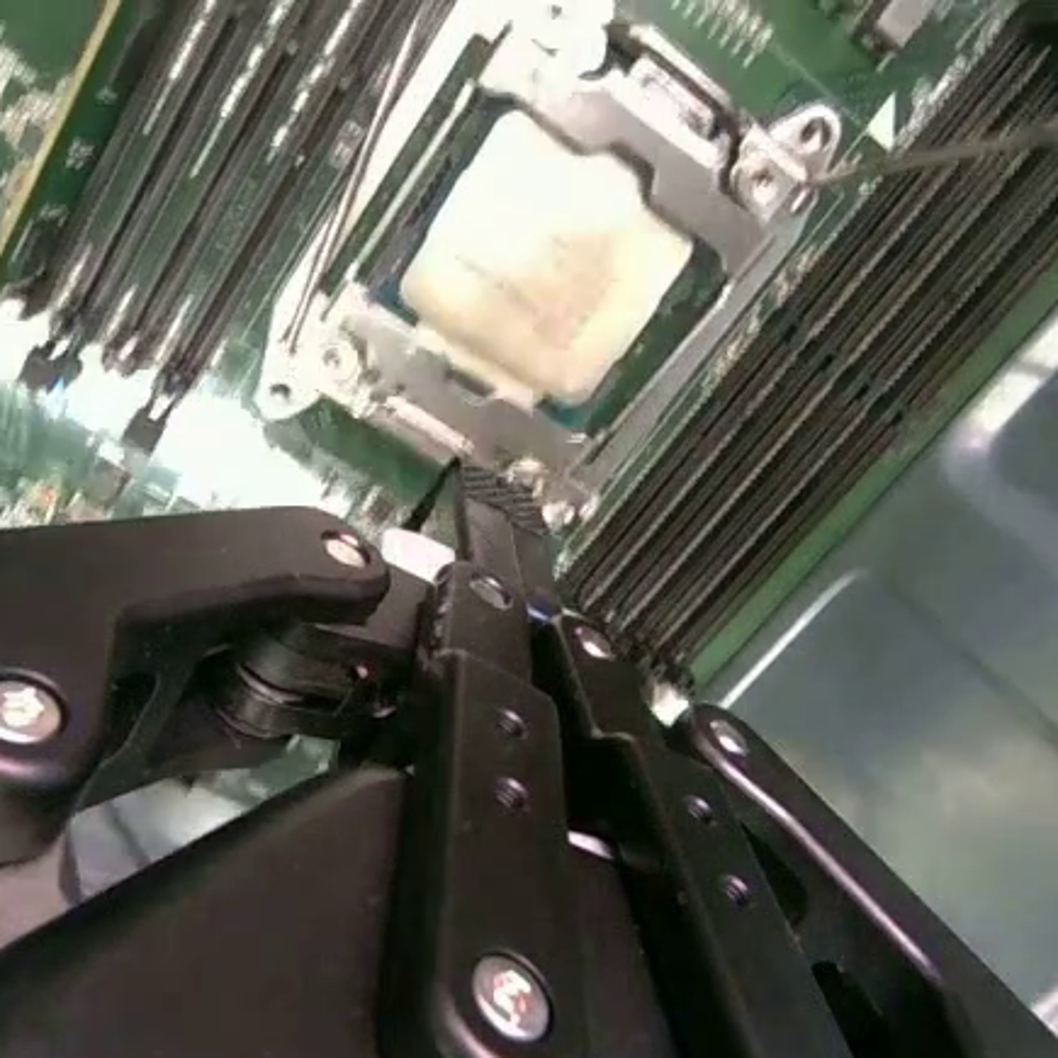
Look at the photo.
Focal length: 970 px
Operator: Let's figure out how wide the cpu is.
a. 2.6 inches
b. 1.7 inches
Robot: b.
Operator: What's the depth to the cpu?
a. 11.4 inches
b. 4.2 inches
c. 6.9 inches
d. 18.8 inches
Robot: c.
